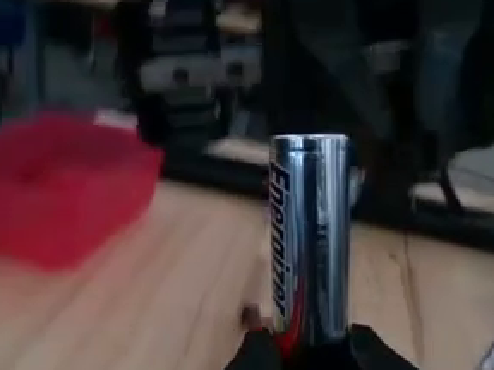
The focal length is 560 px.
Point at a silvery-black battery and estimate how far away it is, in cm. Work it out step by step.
Pixel: (309, 158)
Edge pixels: (273, 272), (347, 272)
Apparent span = 347 - 273 = 74 px
Physical span ≈ 1.3 cm
Depth = focal length · physical span / apparent span = 560 · 1.3 / 74 = 9.8 cm
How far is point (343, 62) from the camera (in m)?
0.155
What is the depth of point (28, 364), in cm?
33.9
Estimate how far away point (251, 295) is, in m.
0.446
